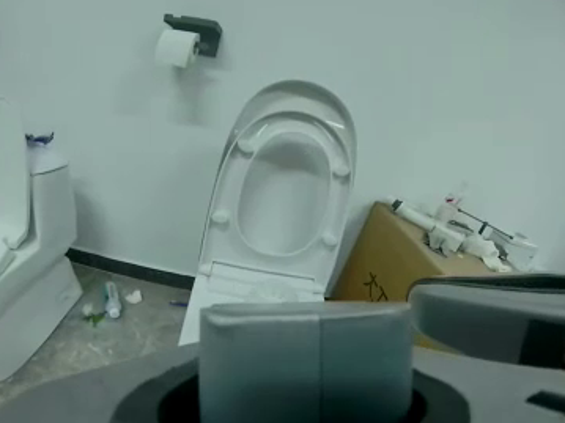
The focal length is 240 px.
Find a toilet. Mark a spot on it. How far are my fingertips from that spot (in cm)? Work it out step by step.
Where the fingertips would meet: pixel (299, 328), depth ≈ 11.0 cm
Toilet: pixel (280, 187), depth ≈ 66.2 cm
Ahead = object depth - fingertip depth = 66.2 - 11.0 = 55.2 cm
Right of the fingertips ≈ -1.5 cm
Down from the fingertips ≈ -14.2 cm
Distance = sqrt(ahead^2 + right^2 + down^2) = sqrt(55.2^2 + (-1.5)^2 + (-14.2)^2) = 57.0 cm
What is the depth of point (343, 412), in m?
0.061
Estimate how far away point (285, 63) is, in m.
0.715
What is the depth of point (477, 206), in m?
0.987
